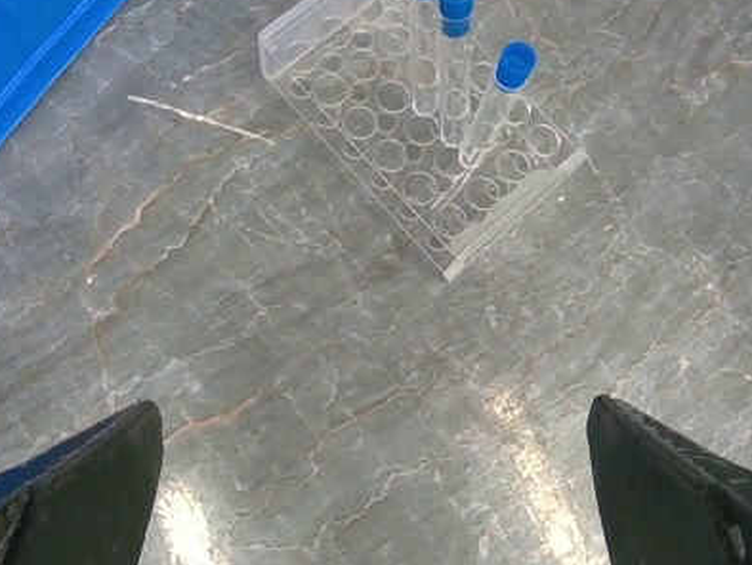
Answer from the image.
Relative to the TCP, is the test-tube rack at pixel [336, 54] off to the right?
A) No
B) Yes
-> A
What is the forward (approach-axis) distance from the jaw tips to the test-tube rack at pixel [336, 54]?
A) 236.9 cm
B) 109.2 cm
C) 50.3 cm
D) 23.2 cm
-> D
